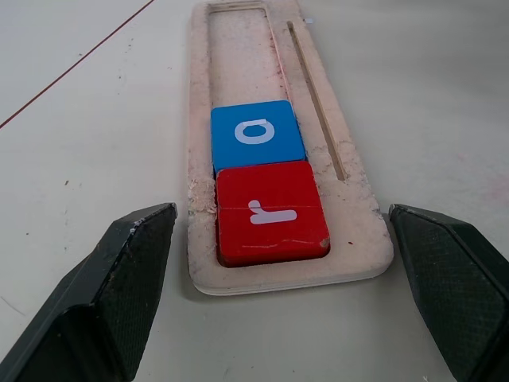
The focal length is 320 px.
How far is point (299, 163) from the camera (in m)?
0.101
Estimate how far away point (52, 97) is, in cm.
14.1
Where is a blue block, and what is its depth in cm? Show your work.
Location: (253, 134)
Edge pixels: (211, 140), (298, 127)
Size in the image = √((298 - 211)² + (140 - 127)²) = 88 px
Physical size ≈ 3.0 cm
Distance from the camera = focal length × physical size / size in the image = 320 × 3.0 / 88 = 10.9 cm
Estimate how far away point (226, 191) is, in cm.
9.6
